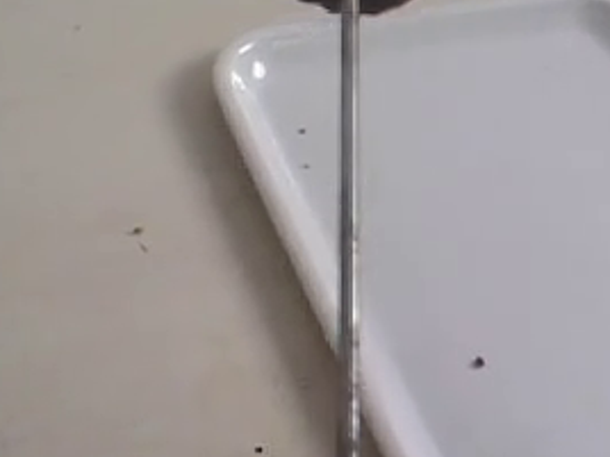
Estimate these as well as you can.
Q: What's the camera-distance offset of the point at column 385, row 14 beyond the point at column 119, row 383? Give it in mm. Leave out the unit.
A: 121
Q: Find the distance between the point at column 595, row 321 and the camera. Give it in mm. Leave out the unit.
A: 361
Q: Find the real distance, not the image one, between the point at column 595, row 321 and the point at column 385, row 14. Give it in mm. Leave out the unit.
A: 155
Q: What's the depth to the point at column 508, row 273? Give it in mm. Leave out the unit.
A: 370
